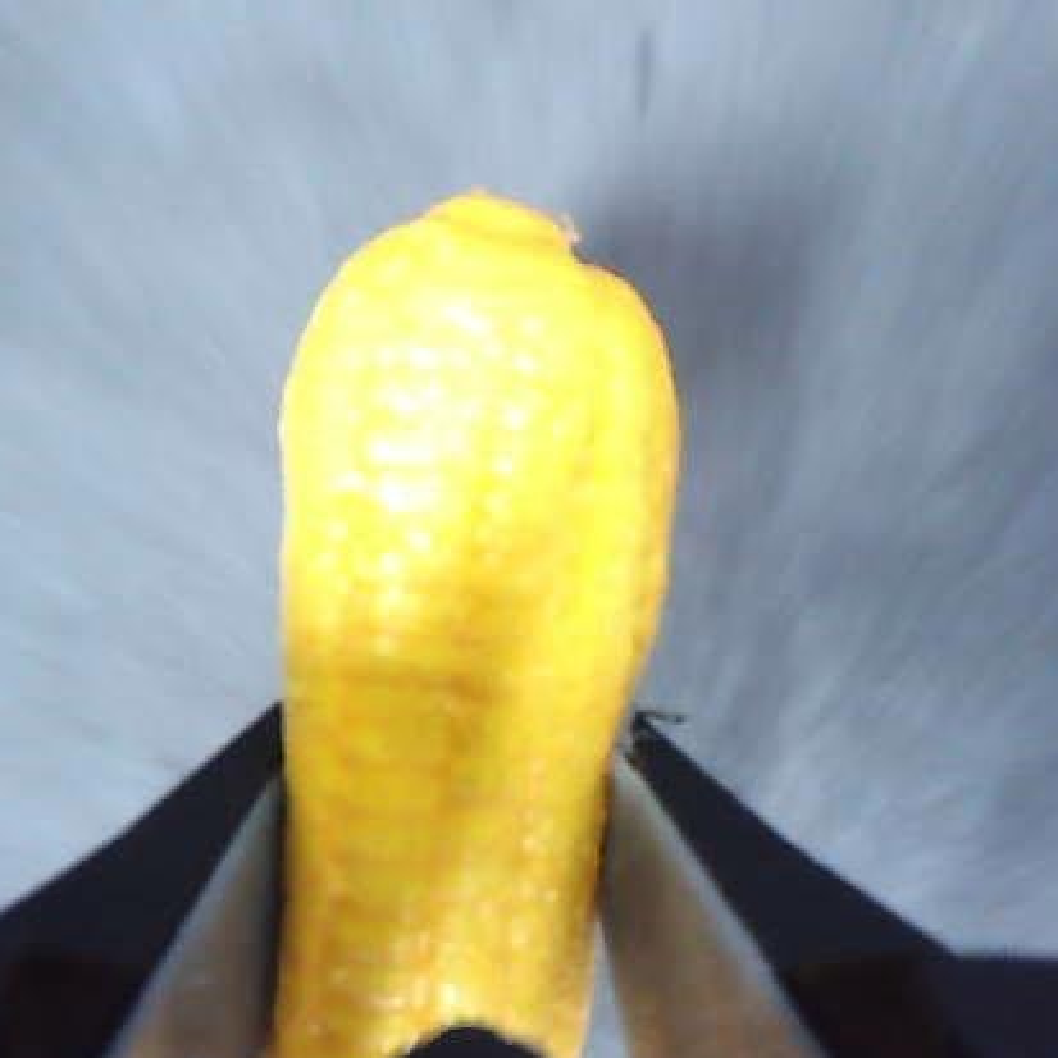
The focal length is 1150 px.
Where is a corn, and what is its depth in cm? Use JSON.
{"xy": [477, 398], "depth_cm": 9.8}
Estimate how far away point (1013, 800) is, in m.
0.180
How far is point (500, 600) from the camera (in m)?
0.100
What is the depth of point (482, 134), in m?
0.187
